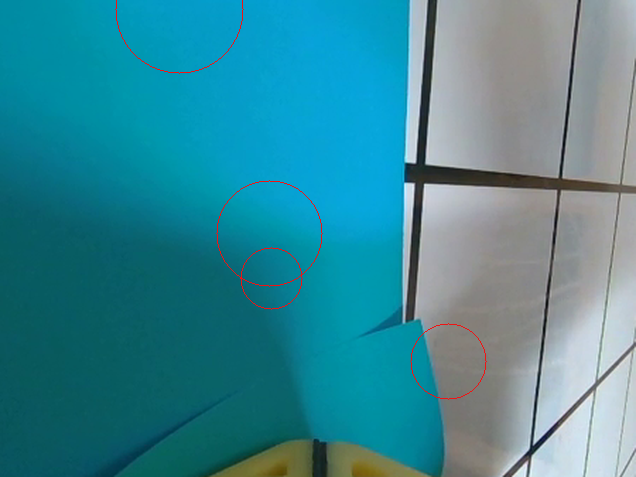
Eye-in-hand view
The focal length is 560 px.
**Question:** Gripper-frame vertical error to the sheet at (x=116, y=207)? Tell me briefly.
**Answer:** You need 4.9 centimeters up.

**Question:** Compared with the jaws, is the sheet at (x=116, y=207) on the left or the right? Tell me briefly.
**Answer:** Left, I think.

